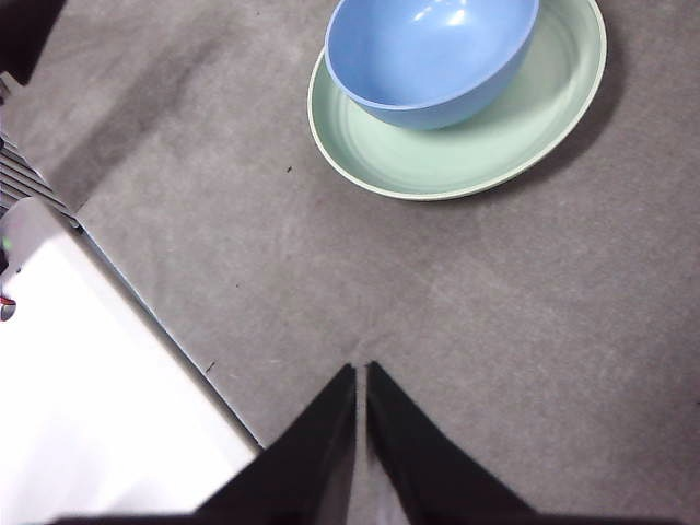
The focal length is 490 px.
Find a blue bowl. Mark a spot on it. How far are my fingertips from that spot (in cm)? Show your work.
Where the fingertips would meet: at (362, 379), depth: about 12.3 cm
Blue bowl: at (428, 56), depth: about 36.0 cm
Ahead = object depth - fingertip depth = 36.0 - 12.3 = 23.7 cm
Right of the fingertips: about 5.0 cm
Down from the fingertips: about -17.9 cm
Straight-line distance = sqrt(ahead^2 + right^2 + down^2) = sqrt(23.7^2 + 5.0^2 + (-17.9)^2) = 30.1 cm
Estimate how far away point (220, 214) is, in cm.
38.6
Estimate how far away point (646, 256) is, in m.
0.269
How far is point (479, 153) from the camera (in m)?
0.322
